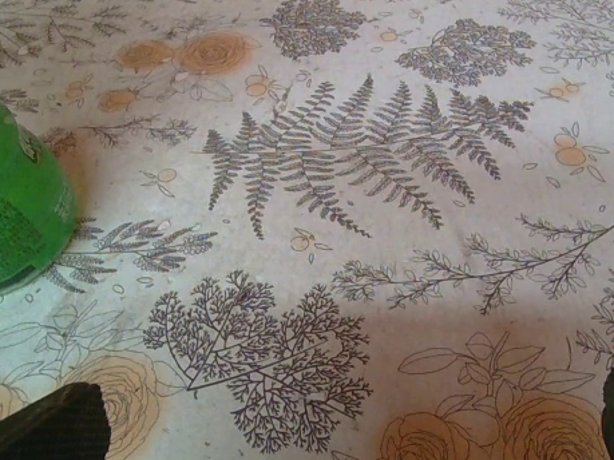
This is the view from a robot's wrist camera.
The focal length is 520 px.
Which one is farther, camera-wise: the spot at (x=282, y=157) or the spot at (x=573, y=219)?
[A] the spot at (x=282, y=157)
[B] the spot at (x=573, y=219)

A

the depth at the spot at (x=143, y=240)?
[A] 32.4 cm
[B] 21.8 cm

B

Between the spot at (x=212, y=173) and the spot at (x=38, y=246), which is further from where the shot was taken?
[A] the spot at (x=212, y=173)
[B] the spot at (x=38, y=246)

A

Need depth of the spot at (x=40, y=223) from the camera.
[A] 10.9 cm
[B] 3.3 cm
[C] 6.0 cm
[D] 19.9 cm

D

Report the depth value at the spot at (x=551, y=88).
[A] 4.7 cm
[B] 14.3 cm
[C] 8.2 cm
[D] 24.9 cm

D

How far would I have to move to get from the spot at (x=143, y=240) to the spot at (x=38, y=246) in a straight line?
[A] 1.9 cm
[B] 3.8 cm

B

